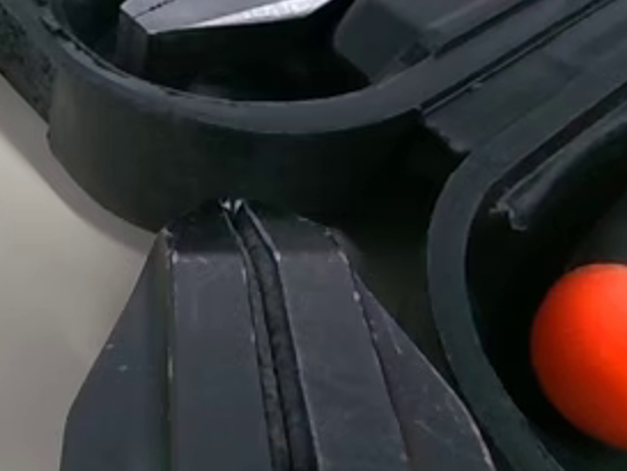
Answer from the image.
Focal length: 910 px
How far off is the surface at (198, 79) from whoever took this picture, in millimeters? 118 mm
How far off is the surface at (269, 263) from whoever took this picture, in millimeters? 82 mm
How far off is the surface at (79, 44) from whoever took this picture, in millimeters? 103 mm
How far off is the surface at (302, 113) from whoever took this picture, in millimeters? 99 mm
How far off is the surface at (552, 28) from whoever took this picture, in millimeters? 120 mm
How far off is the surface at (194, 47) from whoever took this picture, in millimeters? 113 mm
